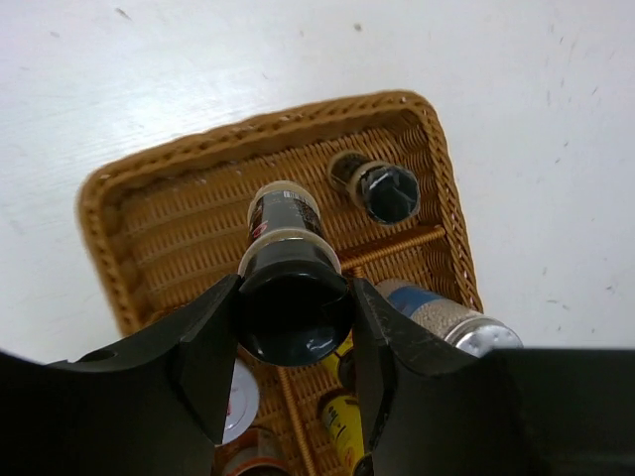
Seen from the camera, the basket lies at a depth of 13 in.
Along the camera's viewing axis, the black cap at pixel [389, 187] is 10 in out.
